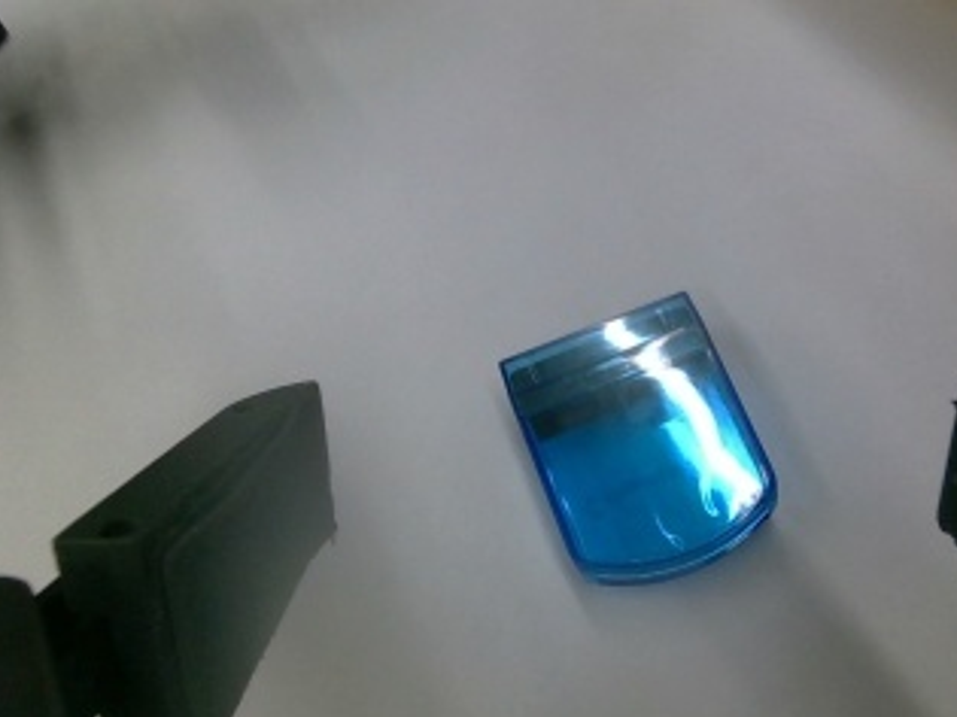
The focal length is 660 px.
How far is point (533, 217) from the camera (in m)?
0.208
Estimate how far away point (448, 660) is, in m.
0.150
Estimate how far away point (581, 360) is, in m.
0.157
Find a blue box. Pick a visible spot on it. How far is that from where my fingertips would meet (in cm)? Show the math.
Where the fingertips would meet: at (625, 402), depth ≈ 11.2 cm
Blue box: at (636, 457), depth ≈ 14.7 cm
Forward = object depth - fingertip depth = 14.7 - 11.2 = 3.5 cm
Right of the fingertips ≈ 0.5 cm
Down from the fingertips ≈ 1.4 cm
Distance = √(forward² + right² + down²) = √(3.5² + 0.5² + 1.4²) = 3.8 cm
